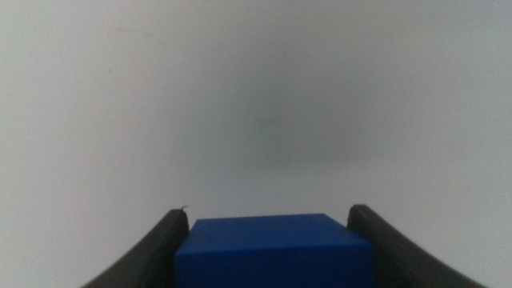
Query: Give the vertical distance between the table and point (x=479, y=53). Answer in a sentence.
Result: Relative to the table, the height of point (x=479, y=53) is 0.0 cm.
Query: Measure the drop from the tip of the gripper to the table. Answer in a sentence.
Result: The fingertips are 10.0 cm off the table.
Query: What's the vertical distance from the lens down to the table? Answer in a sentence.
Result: The lens's height over the table is 21.7 cm.
